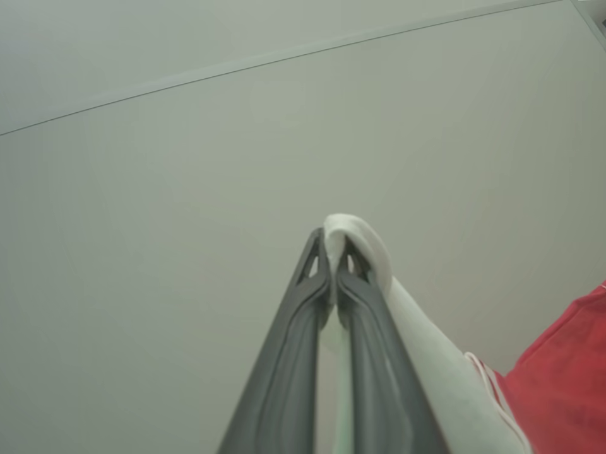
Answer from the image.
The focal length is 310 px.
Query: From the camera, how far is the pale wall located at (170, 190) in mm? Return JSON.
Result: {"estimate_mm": 493}
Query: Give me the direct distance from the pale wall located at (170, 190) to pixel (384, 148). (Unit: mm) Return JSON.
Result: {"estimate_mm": 364}
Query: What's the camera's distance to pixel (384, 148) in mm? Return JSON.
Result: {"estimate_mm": 532}
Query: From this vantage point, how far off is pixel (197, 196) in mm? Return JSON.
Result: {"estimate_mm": 494}
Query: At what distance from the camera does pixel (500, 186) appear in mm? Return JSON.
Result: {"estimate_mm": 523}
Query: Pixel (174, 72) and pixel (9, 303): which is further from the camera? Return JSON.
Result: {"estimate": "pixel (174, 72)"}
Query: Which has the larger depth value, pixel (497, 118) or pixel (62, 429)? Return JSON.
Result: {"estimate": "pixel (497, 118)"}
